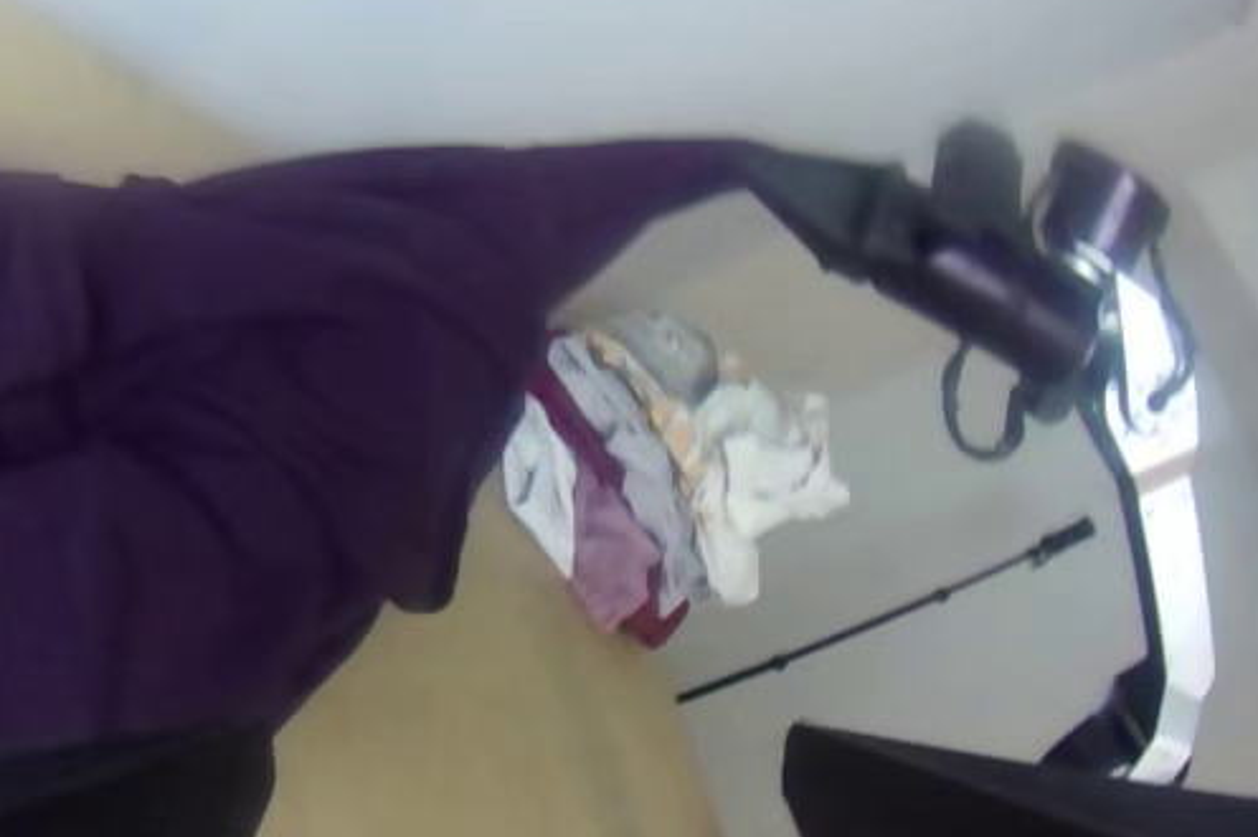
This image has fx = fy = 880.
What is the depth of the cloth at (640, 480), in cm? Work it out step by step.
Physical span ≈ 25.9 cm
Endpoints: (575, 335), (694, 598)
Span in pixels = sqrt((694 - 575)^2 + (598 - 335)^2) = 289 px
Depth = focal length * physical span / span in pixels = 880 * 25.9 / 289 = 78.9 cm
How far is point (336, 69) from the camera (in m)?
0.65
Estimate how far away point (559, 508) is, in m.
0.73
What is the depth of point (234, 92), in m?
0.63
